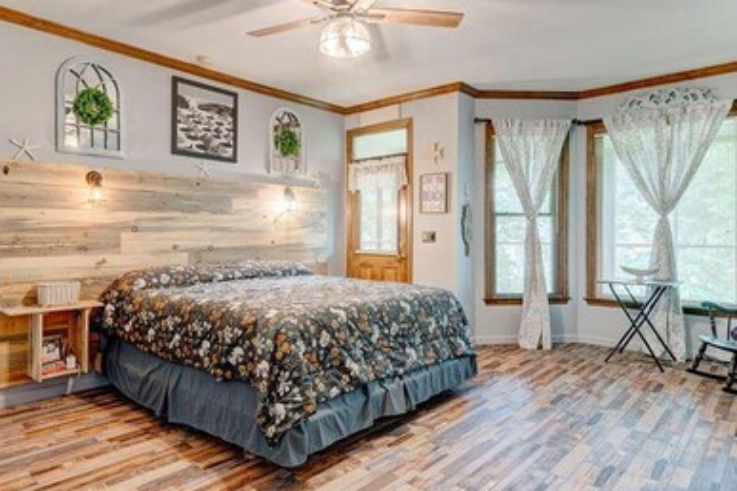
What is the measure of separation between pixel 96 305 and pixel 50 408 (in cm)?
74

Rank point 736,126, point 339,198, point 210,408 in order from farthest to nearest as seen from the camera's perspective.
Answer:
point 339,198
point 736,126
point 210,408

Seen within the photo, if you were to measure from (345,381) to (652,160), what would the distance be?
12.6ft

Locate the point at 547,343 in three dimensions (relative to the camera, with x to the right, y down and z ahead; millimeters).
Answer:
(1733, 964, 5236)

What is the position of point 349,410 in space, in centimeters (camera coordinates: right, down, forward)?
(-12, 92, 287)

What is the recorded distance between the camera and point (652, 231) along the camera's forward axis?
5.14 meters

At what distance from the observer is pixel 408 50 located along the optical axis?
4114 millimetres

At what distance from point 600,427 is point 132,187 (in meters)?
3.68

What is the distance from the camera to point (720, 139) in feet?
15.9

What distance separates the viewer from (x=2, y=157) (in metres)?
3.20

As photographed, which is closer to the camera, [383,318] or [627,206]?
[383,318]

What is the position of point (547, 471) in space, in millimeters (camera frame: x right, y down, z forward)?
(882, 1132, 2677)

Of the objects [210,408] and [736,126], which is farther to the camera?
[736,126]

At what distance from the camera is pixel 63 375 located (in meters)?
3.42

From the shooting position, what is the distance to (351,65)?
176 inches

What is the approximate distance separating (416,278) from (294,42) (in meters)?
2.68

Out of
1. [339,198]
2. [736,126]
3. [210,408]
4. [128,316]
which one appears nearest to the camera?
[210,408]

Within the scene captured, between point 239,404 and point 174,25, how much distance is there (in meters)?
2.63

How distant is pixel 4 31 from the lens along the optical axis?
125 inches

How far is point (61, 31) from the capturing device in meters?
3.44

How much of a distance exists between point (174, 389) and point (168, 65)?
2.68 m

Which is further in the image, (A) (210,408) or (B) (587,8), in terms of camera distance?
(B) (587,8)

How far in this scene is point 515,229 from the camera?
5543mm
